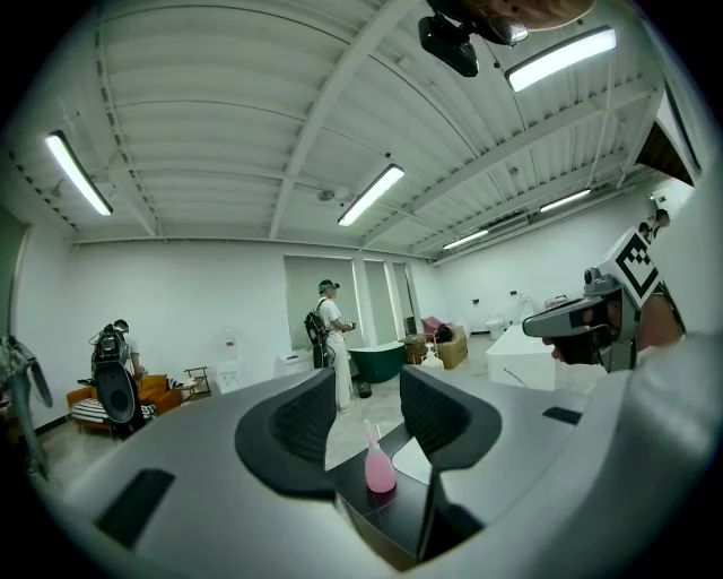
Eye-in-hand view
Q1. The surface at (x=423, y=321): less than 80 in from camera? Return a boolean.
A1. False

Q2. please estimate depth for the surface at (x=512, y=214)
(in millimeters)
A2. About 2948 mm from the camera.

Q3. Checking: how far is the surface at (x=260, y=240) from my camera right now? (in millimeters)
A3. Close to 2392 mm.

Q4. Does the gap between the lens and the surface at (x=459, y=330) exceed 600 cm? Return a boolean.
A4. False

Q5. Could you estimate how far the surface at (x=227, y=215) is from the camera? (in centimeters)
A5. Estimated at 188.4 cm.

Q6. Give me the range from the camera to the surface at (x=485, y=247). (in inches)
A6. The surface at (x=485, y=247) sits about 162.6 in away.

